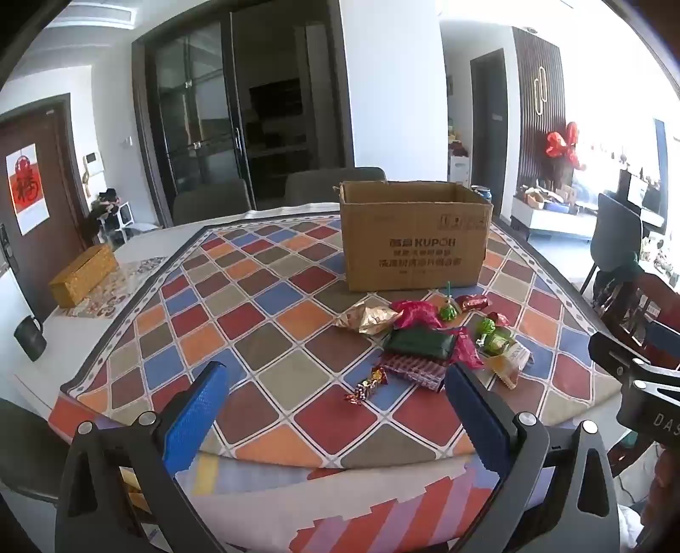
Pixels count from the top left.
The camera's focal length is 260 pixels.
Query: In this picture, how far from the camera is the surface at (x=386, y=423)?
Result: Around 0.8 feet.
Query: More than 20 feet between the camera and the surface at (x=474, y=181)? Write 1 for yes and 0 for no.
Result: 0
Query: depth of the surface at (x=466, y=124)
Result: Around 9.3 feet.
